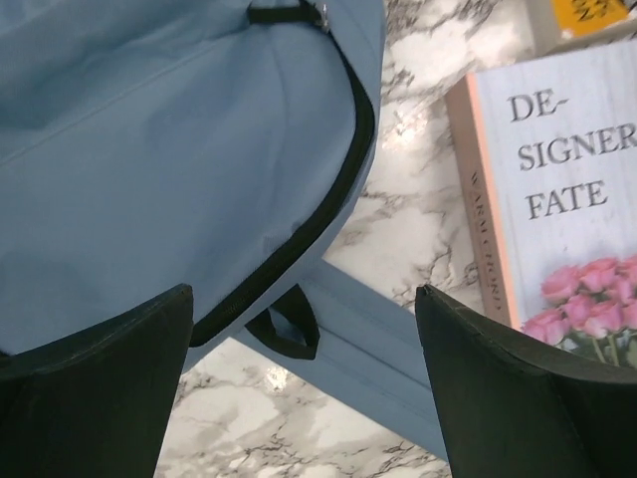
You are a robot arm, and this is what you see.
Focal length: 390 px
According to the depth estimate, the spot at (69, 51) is 23.0 cm from the camera.
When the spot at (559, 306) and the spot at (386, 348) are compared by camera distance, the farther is the spot at (386, 348).
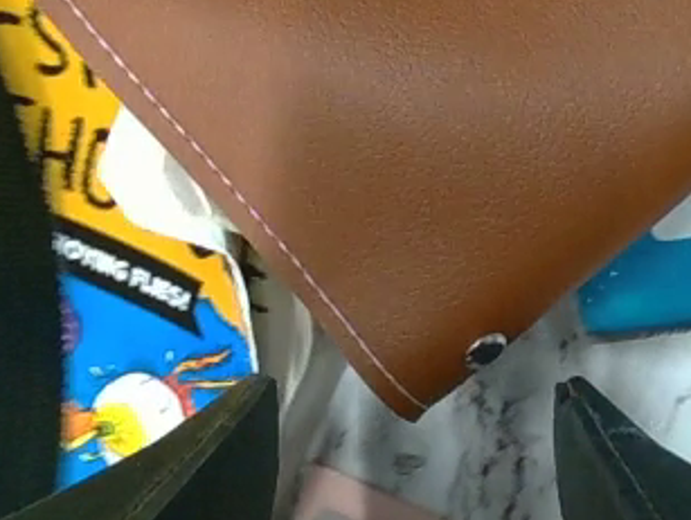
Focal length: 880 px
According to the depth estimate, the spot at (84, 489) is 9.9 cm from the camera.
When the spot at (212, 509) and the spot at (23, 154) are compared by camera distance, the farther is the spot at (23, 154).
